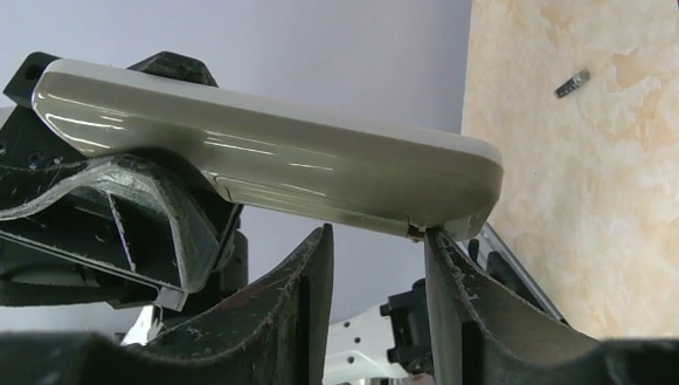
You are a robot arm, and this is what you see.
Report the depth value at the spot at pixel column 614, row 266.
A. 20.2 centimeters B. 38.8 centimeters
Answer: B
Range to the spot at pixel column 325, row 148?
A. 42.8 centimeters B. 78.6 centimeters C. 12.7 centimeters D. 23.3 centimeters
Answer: C
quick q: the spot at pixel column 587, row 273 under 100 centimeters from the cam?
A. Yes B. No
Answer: A
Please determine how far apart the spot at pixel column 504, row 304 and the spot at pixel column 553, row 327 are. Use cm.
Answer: 1.1 centimeters
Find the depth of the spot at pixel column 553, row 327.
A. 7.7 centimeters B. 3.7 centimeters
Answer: A
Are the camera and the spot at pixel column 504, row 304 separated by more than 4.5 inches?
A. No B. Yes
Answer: A
